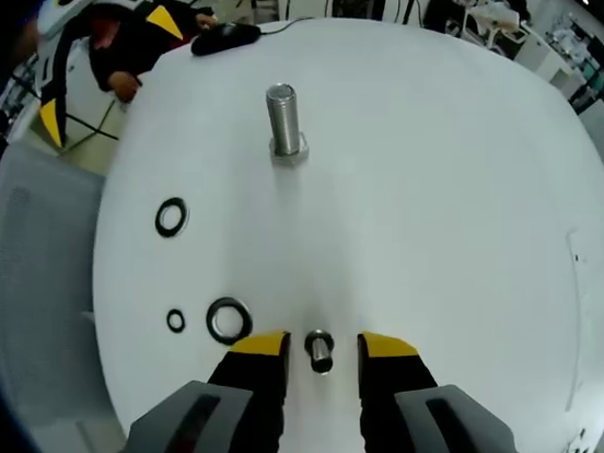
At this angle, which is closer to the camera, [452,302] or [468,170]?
[452,302]

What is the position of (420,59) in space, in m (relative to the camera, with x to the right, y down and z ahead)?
(0.171, -0.250, 0.244)

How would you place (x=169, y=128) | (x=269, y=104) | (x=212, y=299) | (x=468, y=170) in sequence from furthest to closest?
1. (x=169, y=128)
2. (x=468, y=170)
3. (x=212, y=299)
4. (x=269, y=104)

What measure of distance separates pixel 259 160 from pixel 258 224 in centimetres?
5.8

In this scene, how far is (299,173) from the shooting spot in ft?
0.60

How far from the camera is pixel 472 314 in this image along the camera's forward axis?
0.456 feet

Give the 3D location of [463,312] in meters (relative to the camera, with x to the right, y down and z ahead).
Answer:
(0.126, 0.067, 0.141)

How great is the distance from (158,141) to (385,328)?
282 millimetres

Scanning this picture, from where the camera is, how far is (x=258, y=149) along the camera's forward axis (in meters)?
0.20

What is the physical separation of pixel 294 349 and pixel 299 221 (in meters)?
0.09

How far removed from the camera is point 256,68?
0.24 metres

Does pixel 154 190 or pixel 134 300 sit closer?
pixel 134 300

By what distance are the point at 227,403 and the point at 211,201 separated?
0.514 ft

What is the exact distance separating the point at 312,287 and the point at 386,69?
273 mm

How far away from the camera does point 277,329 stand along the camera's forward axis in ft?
0.48

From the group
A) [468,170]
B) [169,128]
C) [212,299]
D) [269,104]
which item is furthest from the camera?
[169,128]

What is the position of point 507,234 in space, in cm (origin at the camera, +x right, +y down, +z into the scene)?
(19.6, 0.6, 15.8)

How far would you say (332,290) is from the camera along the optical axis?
0.15 m

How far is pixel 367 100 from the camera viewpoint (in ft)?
0.69

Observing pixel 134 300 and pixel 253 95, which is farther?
pixel 253 95

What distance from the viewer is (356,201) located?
0.570 ft

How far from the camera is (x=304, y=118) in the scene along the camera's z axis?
204 mm

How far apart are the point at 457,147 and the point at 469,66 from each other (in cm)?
24.5
